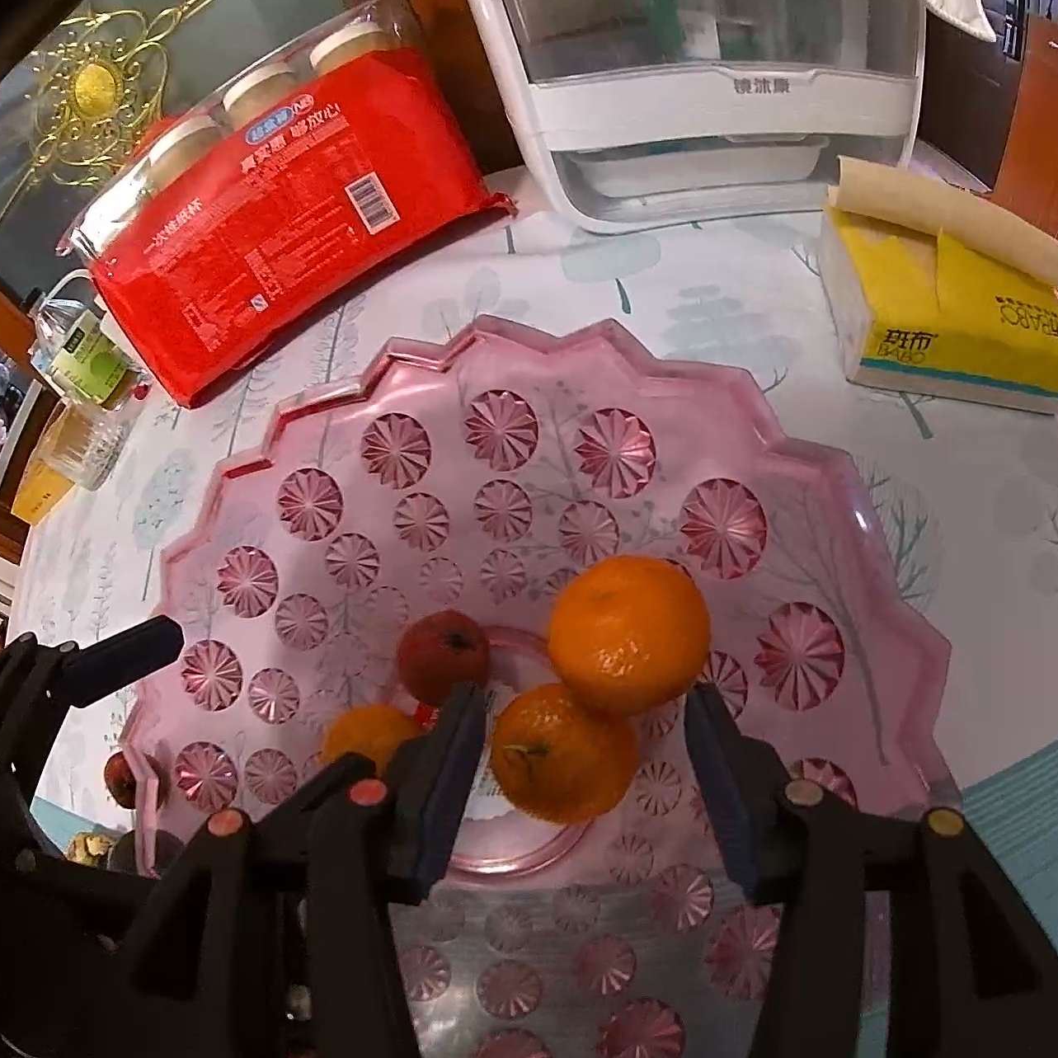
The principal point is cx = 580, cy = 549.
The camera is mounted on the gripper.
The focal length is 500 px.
Relative to the camera, what is the 3D location of the yellow tissue pack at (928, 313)? Give three values in millimeters along the axes x forward, y left, z up. -> 153, -142, 103
What is the position of the red package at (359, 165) in millimeters, measured from the camera along the axes x forward, y left, z up? -> 224, 144, 255
